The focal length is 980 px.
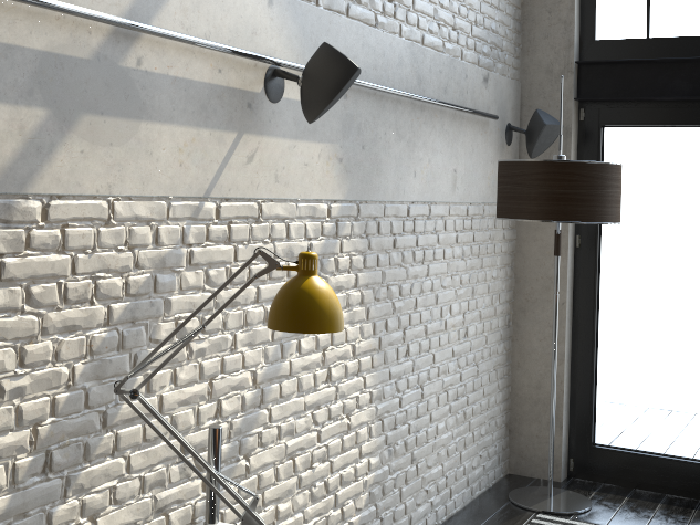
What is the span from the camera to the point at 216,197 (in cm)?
334

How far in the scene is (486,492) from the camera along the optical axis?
6.03 meters

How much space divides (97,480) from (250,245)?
1.01 metres

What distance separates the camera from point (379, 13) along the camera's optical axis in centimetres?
437

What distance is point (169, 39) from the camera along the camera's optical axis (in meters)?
2.98

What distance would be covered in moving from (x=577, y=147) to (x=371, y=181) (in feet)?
7.69

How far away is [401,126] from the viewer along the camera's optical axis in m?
4.66

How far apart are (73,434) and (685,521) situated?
13.1 feet

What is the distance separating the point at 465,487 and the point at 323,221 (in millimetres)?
2347

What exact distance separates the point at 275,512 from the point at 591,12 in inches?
152

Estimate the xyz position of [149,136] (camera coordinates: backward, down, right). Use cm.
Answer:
(-299, -39, -62)

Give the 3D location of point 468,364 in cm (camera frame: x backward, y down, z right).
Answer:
(-567, 57, 67)

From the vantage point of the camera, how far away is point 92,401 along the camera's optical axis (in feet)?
9.39

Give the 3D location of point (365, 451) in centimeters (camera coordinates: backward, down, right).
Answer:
(-452, 85, 7)

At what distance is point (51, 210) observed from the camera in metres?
2.65

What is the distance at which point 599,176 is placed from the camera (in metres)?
4.26

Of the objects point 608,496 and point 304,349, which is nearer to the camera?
point 304,349

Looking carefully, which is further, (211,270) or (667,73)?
(667,73)

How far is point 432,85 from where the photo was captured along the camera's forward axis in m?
4.97

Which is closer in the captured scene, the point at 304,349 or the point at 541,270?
the point at 304,349

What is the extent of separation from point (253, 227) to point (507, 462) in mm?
3444

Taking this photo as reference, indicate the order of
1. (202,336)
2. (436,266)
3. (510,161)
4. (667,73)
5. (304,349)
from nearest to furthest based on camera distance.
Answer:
(202,336) < (304,349) < (510,161) < (436,266) < (667,73)

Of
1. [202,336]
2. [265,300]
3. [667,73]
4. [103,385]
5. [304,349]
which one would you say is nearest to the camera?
[103,385]
